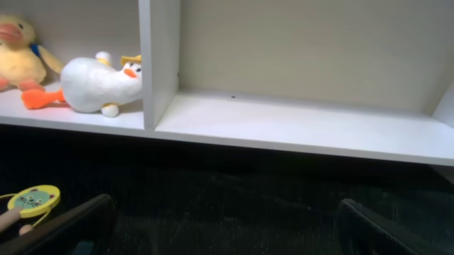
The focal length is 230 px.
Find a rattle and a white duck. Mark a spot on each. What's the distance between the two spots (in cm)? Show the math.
Rattle: pixel (32, 200), depth ≈ 27.5 cm
White duck: pixel (100, 85), depth ≈ 29.7 cm
Gap across the image ≈ 15.8 cm
Depth gap = 29.7 - 27.5 = 2.2 cm
Straight-line distance = √(gap across the image² + depth gap²) = √(15.8² + 2.2²) = 16.0 cm
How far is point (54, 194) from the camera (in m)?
0.288
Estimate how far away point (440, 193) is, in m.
0.399
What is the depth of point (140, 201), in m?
0.320
